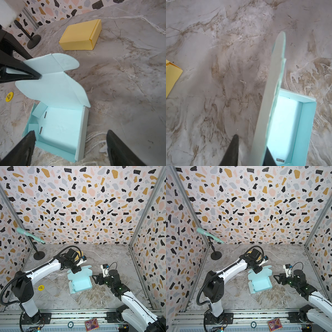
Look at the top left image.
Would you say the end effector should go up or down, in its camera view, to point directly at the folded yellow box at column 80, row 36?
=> up
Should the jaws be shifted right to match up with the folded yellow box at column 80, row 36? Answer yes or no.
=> yes
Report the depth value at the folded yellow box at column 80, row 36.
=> around 35.1 centimetres
